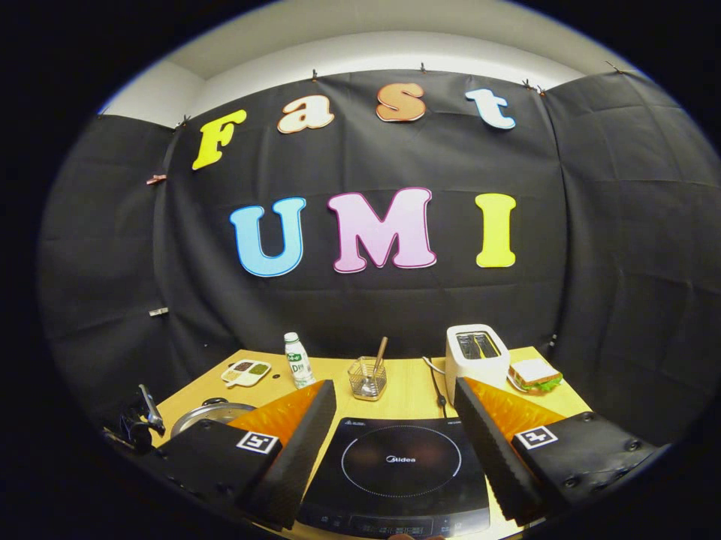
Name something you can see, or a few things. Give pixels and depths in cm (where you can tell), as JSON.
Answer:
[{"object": "cooktop", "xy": [398, 469]}, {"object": "sandwich", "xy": [533, 373], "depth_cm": 44.7}]

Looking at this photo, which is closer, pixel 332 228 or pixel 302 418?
pixel 302 418

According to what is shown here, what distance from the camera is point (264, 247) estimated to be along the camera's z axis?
0.901m

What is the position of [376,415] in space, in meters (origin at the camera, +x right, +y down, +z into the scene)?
(0.027, 0.405, 0.491)

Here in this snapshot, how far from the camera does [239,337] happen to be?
3.079ft

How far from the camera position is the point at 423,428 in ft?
1.206

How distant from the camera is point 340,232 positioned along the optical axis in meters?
0.875

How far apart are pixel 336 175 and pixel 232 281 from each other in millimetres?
647

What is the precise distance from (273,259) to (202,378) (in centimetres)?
60.9

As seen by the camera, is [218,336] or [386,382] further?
[218,336]

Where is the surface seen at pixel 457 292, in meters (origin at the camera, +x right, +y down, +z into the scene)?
(0.362, 0.095, 0.849)

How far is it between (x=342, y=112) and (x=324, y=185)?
0.381 m

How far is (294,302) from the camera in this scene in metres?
0.937

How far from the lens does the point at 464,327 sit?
2.006 feet

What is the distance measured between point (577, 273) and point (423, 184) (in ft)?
2.522

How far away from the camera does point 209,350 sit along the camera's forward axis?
0.921m

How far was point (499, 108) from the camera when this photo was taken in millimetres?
697

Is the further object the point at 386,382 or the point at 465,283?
the point at 465,283
